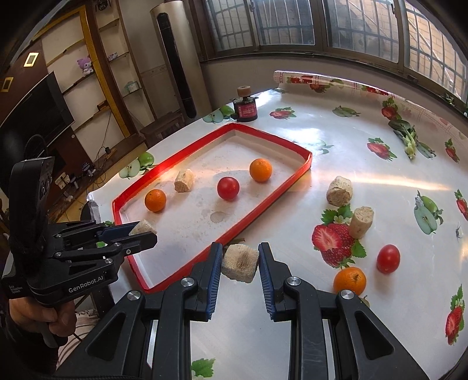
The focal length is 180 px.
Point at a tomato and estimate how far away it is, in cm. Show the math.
Pixel: (228, 185)
Endpoints: (228, 176), (228, 200)
Apparent span = 200 - 176 = 24 px
Actual span ≈ 3.3 cm
Depth = focal length · actual span / apparent span = 180 · 3.3 / 24 = 24.8 cm
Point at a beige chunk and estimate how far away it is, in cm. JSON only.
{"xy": [241, 259], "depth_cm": 10.9}
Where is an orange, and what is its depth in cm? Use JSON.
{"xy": [351, 279], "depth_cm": 13.4}
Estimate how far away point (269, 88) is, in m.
1.41
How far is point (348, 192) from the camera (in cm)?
20.0
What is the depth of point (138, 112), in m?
1.64
